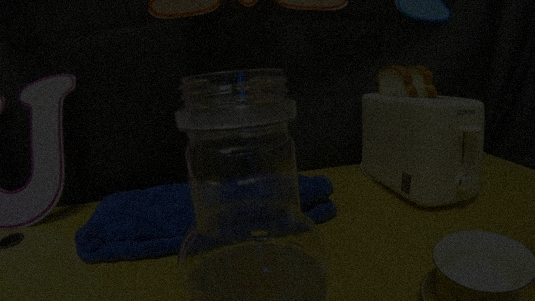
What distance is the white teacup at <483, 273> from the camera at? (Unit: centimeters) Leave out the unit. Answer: 17.5
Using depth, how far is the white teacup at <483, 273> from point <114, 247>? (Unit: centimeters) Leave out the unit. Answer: 37.0
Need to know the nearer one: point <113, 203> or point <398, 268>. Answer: point <398, 268>
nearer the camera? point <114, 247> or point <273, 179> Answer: point <273, 179>
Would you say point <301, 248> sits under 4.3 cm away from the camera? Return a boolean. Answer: False
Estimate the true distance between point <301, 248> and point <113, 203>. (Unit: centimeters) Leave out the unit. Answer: 37.3
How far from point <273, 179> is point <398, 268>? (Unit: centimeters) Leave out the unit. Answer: 23.3
